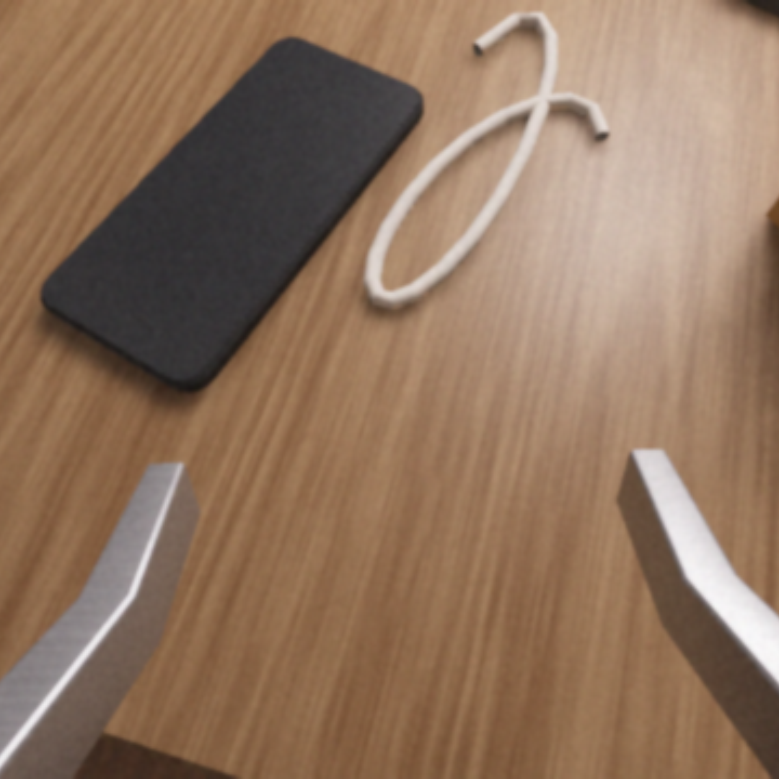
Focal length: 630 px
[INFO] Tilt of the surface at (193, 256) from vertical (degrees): 90 deg
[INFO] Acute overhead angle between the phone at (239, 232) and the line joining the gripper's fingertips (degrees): 57 deg
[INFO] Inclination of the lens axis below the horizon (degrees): 67 deg
